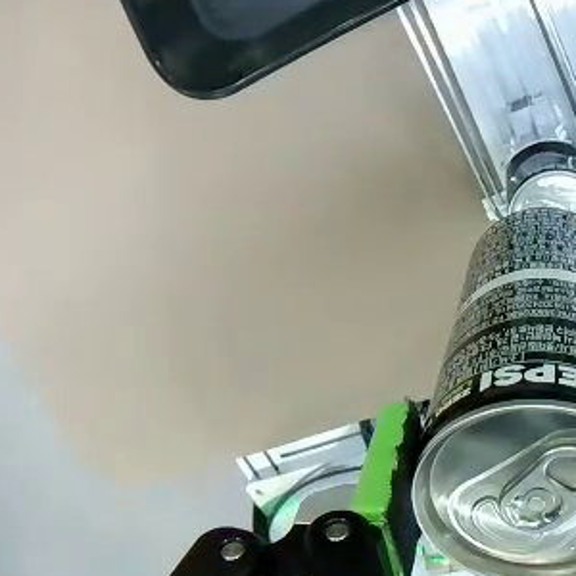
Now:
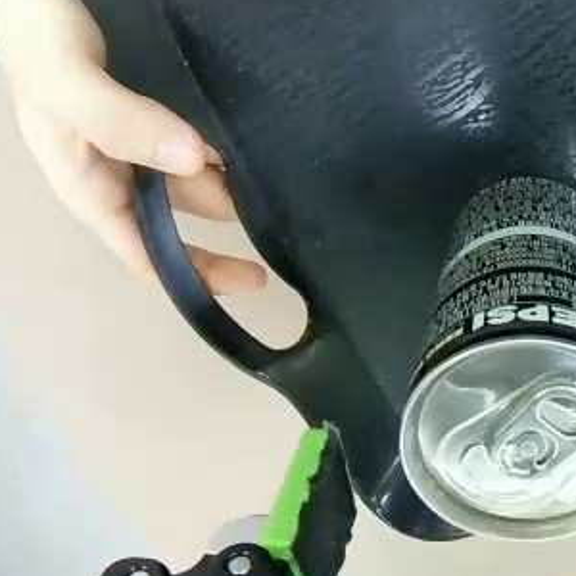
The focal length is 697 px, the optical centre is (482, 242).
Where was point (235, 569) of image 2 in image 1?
on the gripper
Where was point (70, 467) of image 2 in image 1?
out of view
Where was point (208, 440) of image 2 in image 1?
[69, 201]
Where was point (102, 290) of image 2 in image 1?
out of view
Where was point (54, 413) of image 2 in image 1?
out of view
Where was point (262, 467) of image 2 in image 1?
[117, 229]
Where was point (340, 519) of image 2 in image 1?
on the gripper
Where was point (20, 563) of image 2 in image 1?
out of view
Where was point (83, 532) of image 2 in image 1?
out of view
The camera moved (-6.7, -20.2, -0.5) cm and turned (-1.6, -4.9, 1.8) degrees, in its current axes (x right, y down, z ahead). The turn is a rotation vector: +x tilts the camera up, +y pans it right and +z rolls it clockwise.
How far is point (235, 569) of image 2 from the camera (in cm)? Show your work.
Same point in image 1: it moves with the camera, so can't triangulate
Estimated depth ≈ 9.8 cm
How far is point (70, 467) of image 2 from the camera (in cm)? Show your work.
Same point in image 1: out of view, so can't triangulate
Estimated depth ≈ 189.3 cm
